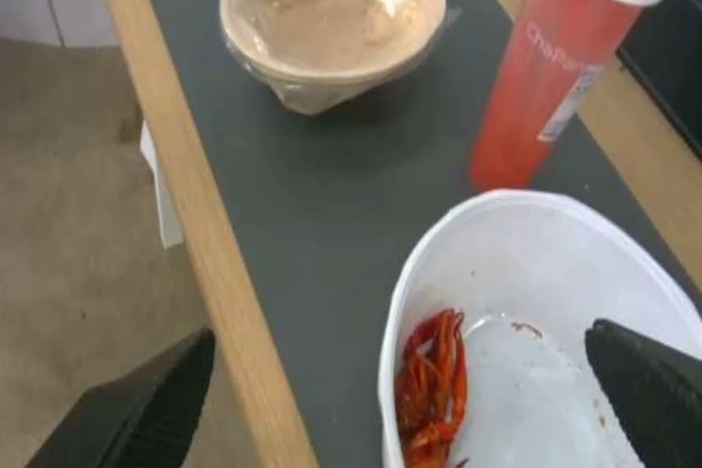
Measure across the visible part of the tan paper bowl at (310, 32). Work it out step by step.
True size ~ 18.7 cm
Opposite edges: (222, 32), (440, 32)
Size in the image = 440 - 222 = 218 px
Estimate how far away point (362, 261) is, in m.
0.379
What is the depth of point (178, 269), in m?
1.167
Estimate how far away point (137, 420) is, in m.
0.086
